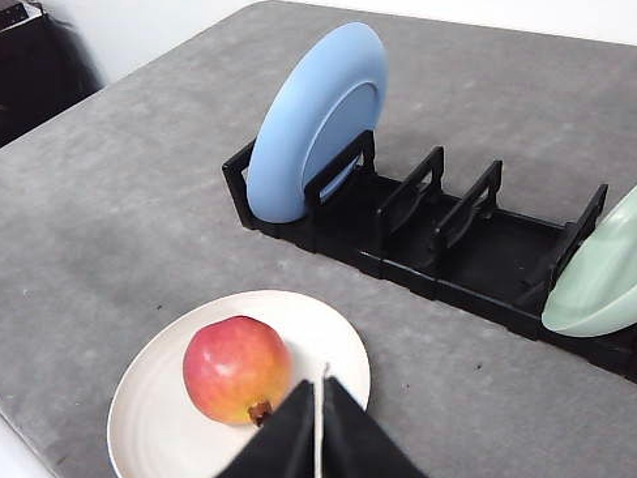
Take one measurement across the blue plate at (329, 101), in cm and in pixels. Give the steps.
True span ≈ 18.1 cm
Edges: (249, 202), (380, 41)
Span in the image = √((380 − 249)² + (202 − 41)²) = 208 px
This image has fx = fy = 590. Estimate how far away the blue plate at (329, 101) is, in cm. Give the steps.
Depth = focal length × true span / span in the image = 590 × 18.1 / 208 = 51.3 cm
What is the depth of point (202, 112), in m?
0.827
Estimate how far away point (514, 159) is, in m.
0.623
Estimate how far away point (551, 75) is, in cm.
72.6
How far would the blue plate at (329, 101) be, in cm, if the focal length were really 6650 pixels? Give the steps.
Depth = focal length × true span / span in the image = 6650 × 18.1 / 208 = 578.7 cm
